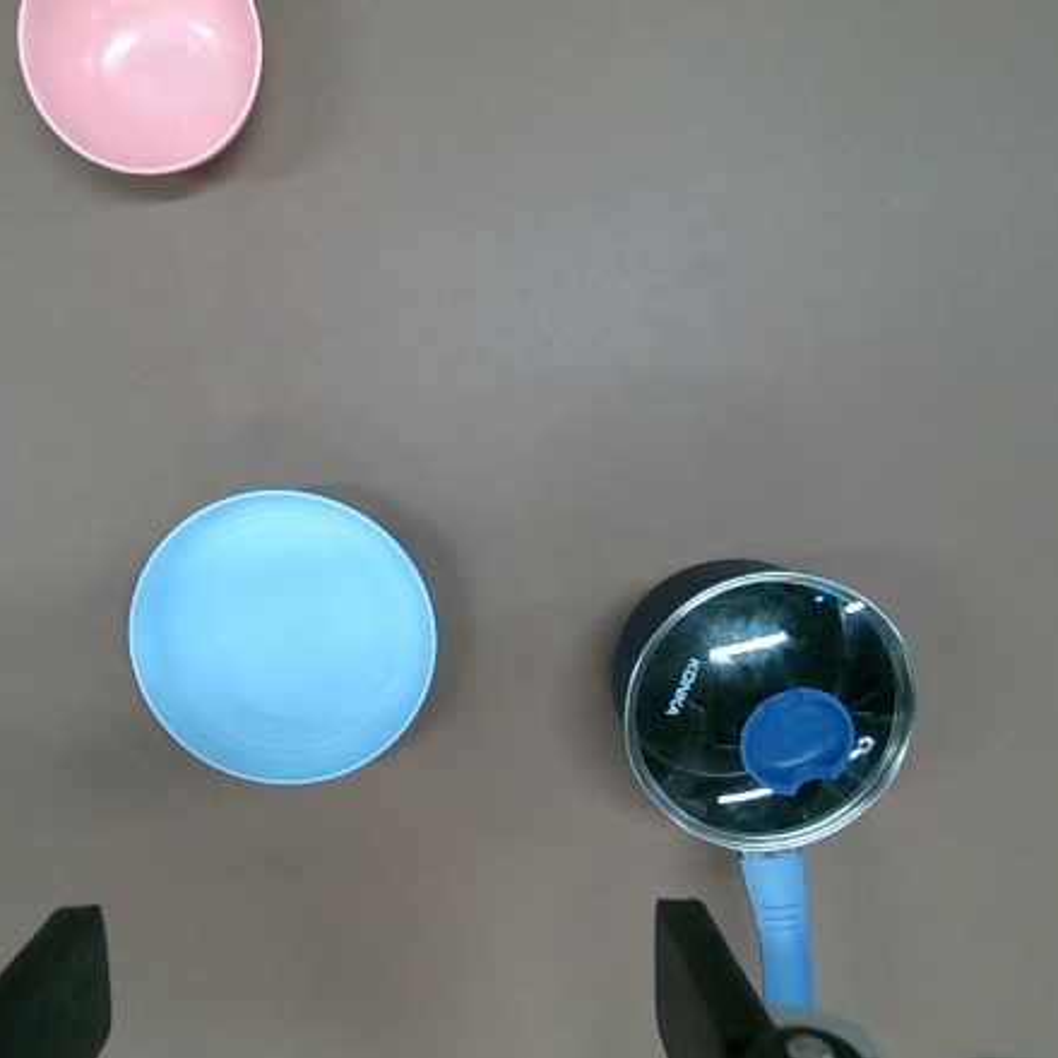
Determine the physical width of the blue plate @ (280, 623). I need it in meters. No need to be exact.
approx. 0.20 metres
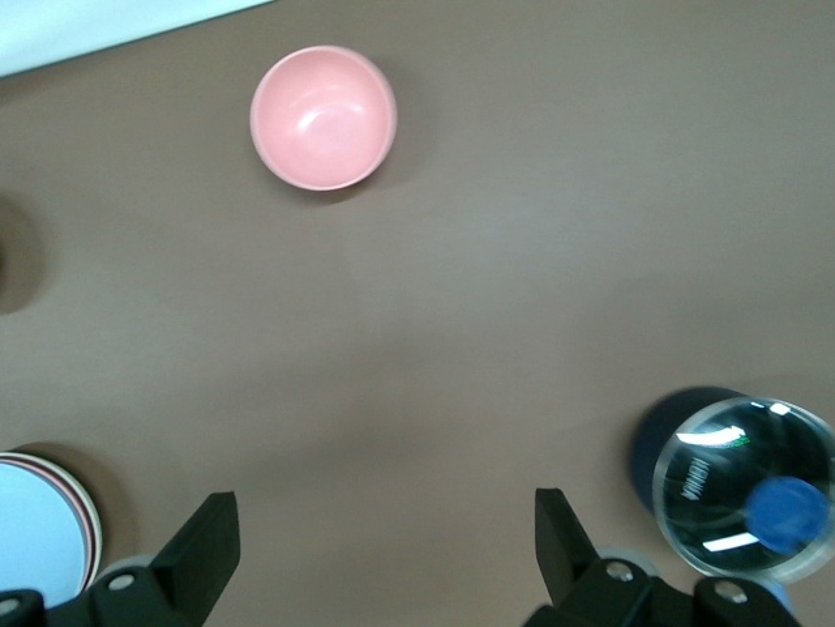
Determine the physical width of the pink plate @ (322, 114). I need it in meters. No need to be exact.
approx. 0.14 metres
